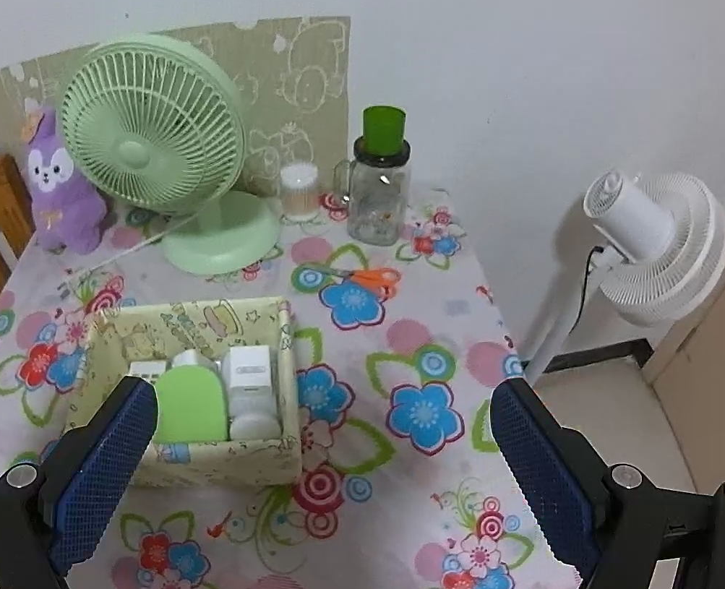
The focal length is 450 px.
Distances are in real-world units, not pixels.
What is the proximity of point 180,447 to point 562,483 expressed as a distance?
29.8 cm

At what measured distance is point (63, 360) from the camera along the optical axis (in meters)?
0.46

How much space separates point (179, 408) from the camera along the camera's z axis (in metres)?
0.37

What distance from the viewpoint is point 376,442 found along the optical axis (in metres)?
0.42

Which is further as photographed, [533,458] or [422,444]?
[422,444]

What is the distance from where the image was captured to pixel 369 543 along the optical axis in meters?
0.35

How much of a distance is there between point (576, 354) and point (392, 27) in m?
1.17

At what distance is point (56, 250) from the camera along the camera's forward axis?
0.58 metres

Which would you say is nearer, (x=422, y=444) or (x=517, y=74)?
(x=422, y=444)

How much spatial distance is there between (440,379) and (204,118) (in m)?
0.36

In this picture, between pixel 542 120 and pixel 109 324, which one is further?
pixel 542 120

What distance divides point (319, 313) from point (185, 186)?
0.22 m

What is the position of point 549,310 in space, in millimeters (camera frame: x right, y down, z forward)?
(477, 46, 1063)

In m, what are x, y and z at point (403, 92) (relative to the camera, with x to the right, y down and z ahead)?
(0.065, -0.296, 0.606)

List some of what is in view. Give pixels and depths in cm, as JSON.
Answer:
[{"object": "green lid", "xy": [384, 130], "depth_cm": 49.9}, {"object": "white floor fan", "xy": [652, 235], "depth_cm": 63.0}, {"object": "green rounded case", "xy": [191, 405], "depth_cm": 37.5}, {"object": "pale yellow patterned box", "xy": [211, 465], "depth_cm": 32.3}, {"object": "cotton-swab jar", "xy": [299, 192], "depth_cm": 61.1}, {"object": "green desk fan", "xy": [160, 142], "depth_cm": 37.5}]

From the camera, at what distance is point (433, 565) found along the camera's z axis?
0.34 metres

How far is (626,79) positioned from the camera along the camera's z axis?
620 mm

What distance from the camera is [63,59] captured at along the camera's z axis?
46.3 cm
